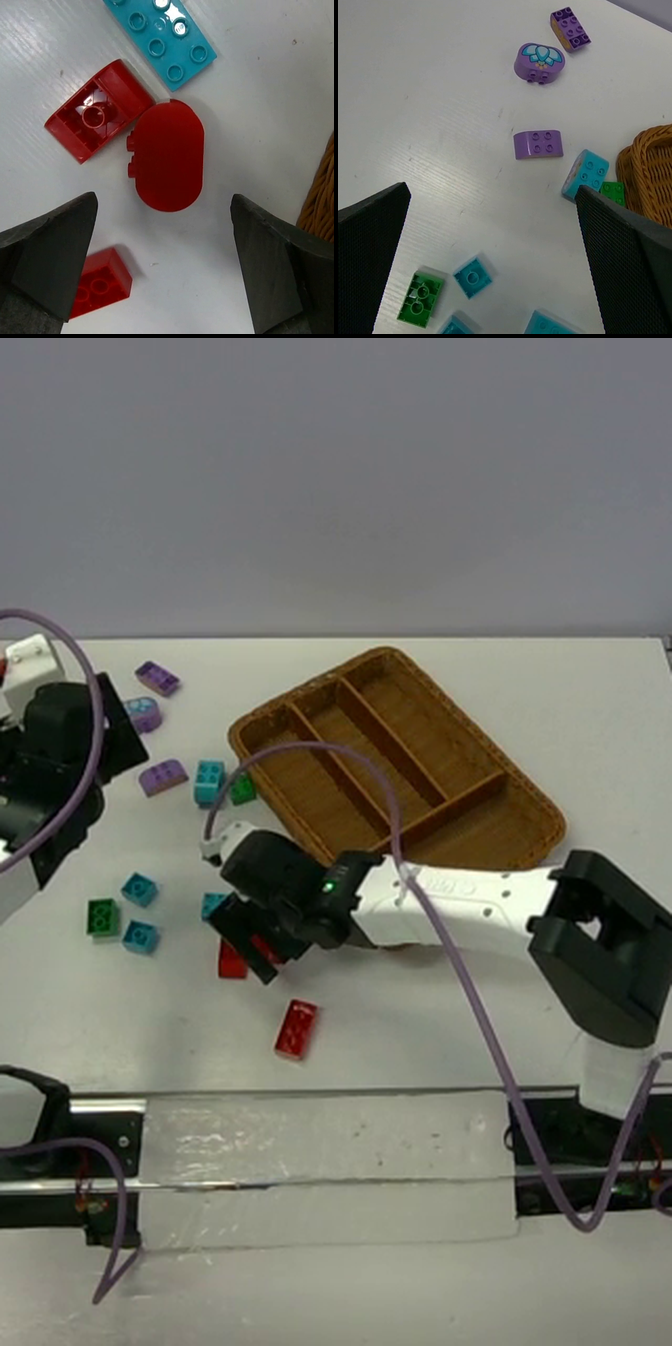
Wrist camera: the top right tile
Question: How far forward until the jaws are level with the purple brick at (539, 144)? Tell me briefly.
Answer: The purple brick at (539, 144): 162 mm.

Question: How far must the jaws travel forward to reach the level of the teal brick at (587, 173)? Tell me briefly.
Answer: Looks like 124 mm.

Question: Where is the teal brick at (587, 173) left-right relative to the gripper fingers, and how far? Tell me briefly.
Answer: Maybe 104 mm right.

